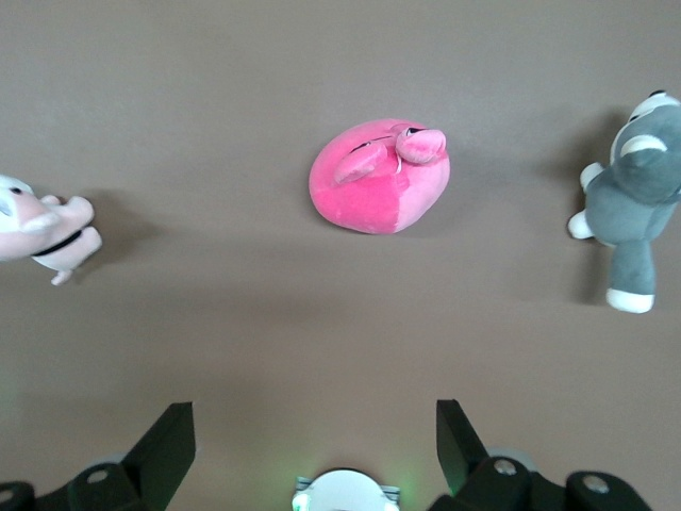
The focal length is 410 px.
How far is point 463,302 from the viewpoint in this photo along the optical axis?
2.148 ft

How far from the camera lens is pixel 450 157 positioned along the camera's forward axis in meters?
0.614

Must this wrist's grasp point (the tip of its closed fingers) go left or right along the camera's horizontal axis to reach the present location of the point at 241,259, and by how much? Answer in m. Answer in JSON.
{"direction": "left", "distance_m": 0.154}

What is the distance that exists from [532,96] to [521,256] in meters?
0.235

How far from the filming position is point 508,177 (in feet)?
2.014

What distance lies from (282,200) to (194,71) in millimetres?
231

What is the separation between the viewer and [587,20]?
566 mm

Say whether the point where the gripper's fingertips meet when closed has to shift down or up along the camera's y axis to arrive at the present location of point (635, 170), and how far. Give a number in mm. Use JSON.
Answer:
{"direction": "up", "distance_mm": 159}

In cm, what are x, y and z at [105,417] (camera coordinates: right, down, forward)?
(-42.8, 29.0, 73.6)

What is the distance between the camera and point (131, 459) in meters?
0.115

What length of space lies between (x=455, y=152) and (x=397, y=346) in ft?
1.045

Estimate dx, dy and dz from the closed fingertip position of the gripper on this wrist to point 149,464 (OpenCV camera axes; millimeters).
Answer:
(-44, -1, -49)

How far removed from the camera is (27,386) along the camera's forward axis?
733mm

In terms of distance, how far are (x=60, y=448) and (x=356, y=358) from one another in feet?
1.907

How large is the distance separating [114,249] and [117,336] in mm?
153

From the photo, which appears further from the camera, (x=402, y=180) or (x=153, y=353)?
(x=153, y=353)

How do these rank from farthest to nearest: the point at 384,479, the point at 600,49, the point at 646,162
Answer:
1. the point at 384,479
2. the point at 600,49
3. the point at 646,162

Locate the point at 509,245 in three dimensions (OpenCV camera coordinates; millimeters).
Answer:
(256, -18, 633)

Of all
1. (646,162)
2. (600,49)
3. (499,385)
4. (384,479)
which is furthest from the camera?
(384,479)

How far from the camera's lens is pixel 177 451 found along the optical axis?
13.4 cm

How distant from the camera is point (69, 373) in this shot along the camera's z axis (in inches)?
28.45

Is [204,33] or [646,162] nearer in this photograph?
[646,162]

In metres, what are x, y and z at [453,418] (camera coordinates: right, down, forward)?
(0.035, 0.052, 0.131)

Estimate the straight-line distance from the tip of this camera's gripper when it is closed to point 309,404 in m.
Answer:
0.576

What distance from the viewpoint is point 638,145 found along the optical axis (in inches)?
18.01

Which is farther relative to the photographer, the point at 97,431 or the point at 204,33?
the point at 97,431

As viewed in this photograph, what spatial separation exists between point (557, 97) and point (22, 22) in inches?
31.36
